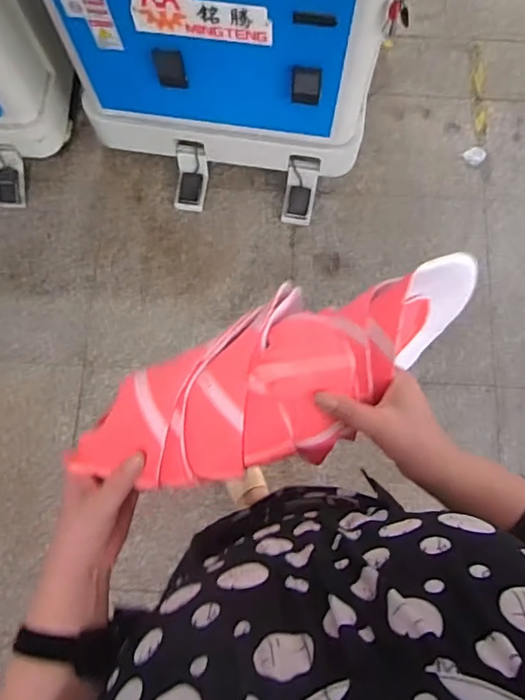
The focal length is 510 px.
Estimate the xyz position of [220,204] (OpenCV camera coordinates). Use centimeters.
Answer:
(-13.7, -47.6, 167.1)

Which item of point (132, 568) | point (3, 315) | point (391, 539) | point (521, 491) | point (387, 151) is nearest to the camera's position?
point (391, 539)

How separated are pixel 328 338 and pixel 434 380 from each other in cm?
116.9

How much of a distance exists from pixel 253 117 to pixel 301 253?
1.470 ft

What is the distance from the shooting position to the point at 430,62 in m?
1.884

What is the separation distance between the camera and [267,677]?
24.8 centimetres

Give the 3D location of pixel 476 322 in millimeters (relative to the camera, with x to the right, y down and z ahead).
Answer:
(653, -84, 1553)

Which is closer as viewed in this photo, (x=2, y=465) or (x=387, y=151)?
(x=2, y=465)

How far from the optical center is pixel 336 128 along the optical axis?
57.90 inches

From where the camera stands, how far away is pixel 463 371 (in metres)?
1.515

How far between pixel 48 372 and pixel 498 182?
62.47 inches

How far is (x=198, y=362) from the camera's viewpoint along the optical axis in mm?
439

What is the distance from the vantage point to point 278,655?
0.854 ft

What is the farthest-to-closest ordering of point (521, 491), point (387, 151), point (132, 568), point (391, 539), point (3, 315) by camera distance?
point (387, 151), point (3, 315), point (132, 568), point (521, 491), point (391, 539)

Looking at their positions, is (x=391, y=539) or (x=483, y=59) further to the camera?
(x=483, y=59)

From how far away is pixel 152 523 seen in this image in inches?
56.32

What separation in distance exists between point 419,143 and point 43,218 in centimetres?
128.5

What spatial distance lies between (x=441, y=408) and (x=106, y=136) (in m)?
1.325

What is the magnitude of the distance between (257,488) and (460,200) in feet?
3.775

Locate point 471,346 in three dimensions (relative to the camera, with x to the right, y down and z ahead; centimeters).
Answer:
(62.5, -1.1, 152.9)

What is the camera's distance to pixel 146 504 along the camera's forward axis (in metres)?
1.441

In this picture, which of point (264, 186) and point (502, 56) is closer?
point (264, 186)

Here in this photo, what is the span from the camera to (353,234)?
5.391 ft
